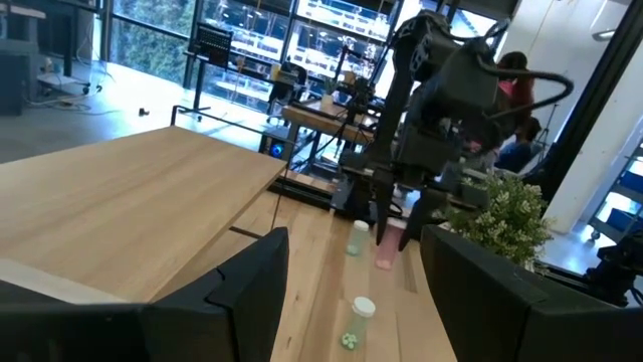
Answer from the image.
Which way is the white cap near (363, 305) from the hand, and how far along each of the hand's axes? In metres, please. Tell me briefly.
I'd say 0.035 m to the right, 0.212 m down and 0.219 m forward.
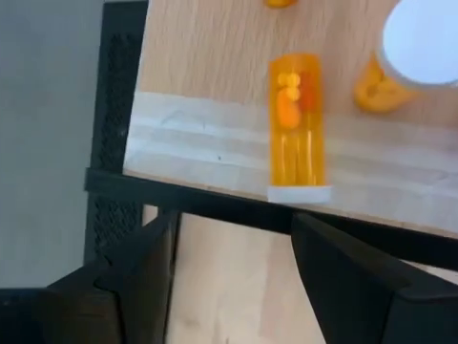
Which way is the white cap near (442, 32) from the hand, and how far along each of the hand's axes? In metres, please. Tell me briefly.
I'd say 0.050 m to the right, 0.063 m up and 0.012 m back.
